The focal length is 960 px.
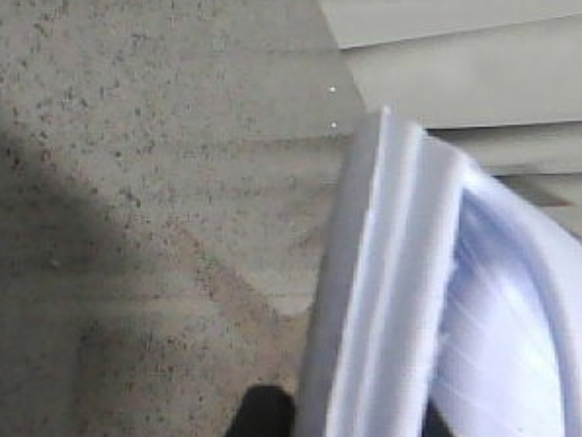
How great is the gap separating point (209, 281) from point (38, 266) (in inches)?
6.16

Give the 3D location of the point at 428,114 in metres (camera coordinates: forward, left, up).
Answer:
(0.861, -0.125, 0.095)

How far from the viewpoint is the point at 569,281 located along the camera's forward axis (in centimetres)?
14.1

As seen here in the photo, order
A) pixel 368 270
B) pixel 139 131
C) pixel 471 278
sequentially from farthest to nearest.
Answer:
1. pixel 139 131
2. pixel 471 278
3. pixel 368 270

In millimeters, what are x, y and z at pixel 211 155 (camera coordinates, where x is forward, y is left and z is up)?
(462, 38, 30)

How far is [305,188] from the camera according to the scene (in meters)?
0.633

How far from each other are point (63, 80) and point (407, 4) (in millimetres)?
409

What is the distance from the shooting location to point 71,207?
12.81 inches

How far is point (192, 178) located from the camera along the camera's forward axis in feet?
1.431

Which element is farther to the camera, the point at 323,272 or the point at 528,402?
the point at 528,402

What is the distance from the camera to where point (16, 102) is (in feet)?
0.968

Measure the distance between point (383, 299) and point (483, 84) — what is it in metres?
0.745

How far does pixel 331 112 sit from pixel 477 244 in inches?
22.46

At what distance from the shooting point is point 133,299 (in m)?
0.373

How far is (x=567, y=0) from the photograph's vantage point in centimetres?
66.5

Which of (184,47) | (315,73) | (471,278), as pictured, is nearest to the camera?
(471,278)

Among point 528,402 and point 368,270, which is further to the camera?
point 528,402

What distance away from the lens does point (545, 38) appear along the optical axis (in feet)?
2.511

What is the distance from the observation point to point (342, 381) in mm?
92

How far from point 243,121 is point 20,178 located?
0.224 m

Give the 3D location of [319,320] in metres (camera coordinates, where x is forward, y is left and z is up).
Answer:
(0.097, -0.003, -0.010)

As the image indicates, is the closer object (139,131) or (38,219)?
(38,219)

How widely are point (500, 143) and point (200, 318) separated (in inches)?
25.31
